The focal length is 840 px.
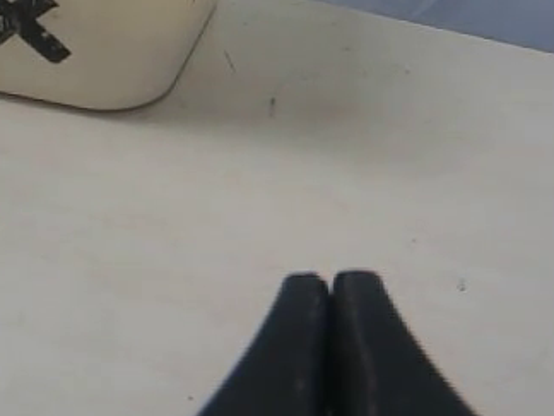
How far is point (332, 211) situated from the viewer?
0.453m

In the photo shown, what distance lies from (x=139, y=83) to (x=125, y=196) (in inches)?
3.25

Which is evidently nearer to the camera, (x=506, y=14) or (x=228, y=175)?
(x=228, y=175)

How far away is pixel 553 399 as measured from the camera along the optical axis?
370 millimetres

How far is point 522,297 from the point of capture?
0.419 metres

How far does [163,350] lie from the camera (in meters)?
0.362

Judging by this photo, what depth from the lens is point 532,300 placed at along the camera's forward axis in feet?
1.371

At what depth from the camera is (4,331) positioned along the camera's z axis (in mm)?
359

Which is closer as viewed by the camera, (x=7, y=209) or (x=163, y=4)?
(x=7, y=209)

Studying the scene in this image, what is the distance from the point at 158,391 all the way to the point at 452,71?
1.171 ft

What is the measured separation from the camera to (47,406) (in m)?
0.334

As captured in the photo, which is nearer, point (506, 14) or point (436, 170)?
point (436, 170)

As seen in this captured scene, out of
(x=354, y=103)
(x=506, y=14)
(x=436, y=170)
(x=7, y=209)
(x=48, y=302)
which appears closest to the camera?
(x=48, y=302)

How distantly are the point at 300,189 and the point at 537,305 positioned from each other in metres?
0.138

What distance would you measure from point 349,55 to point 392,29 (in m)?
0.066

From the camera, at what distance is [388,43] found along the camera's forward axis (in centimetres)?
62.7

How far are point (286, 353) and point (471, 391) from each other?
291 mm

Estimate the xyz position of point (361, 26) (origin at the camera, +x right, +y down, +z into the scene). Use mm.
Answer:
(66, -141, 645)

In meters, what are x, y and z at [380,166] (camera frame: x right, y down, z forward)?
(0.061, -0.024, 0.491)

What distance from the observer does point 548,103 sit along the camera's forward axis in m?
0.586

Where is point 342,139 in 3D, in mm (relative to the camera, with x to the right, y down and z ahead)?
(40, -41, 511)

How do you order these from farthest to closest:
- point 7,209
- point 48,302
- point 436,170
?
point 436,170 → point 7,209 → point 48,302

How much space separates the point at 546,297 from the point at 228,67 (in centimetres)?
25.8
